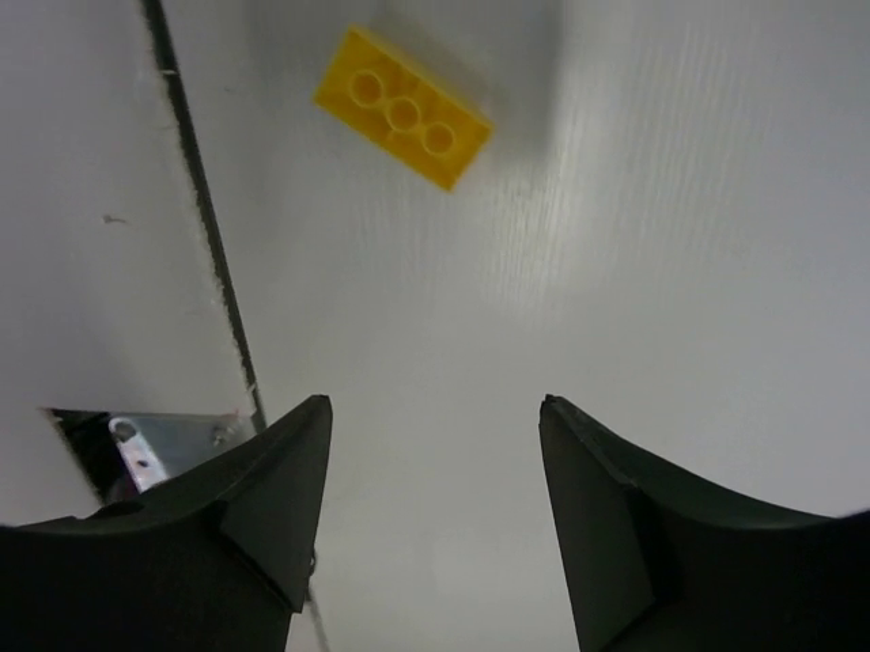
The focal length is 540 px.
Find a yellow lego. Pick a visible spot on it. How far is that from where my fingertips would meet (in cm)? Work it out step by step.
Where the fingertips would meet: at (434, 410), depth ~ 14.9 cm
Yellow lego: at (375, 91), depth ~ 19.5 cm
Forward = object depth - fingertip depth = 19.5 - 14.9 = 4.6 cm
Right of the fingertips ~ -2.3 cm
Down from the fingertips ~ -11.0 cm
Straight-line distance = sqrt(forward**2 + right**2 + down**2) = sqrt(4.6**2 + (-2.3)**2 + (-11.0)**2) = 12.1 cm
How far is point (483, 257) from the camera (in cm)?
25.2
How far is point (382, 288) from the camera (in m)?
0.264
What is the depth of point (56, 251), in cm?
25.7
